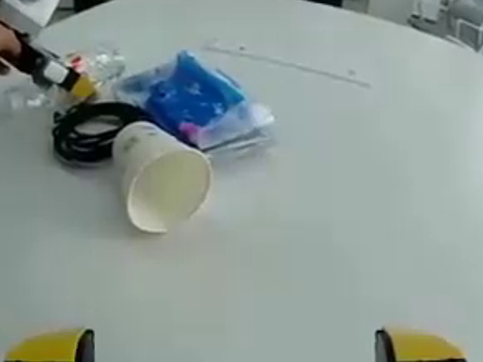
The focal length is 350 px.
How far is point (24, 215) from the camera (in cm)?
28.0
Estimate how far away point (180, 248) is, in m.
0.269
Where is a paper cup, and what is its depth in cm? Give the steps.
Pixel: (166, 176)
Edge pixels: (121, 184), (208, 162)
Size in the image = sqrt((208 - 121)^2 + (184 - 162)^2) = 90 px
Real size: about 6.8 cm
Depth = focal length * real size / size in the image = 350 * 6.8 / 90 = 26.4 cm
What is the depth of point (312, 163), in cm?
36.1
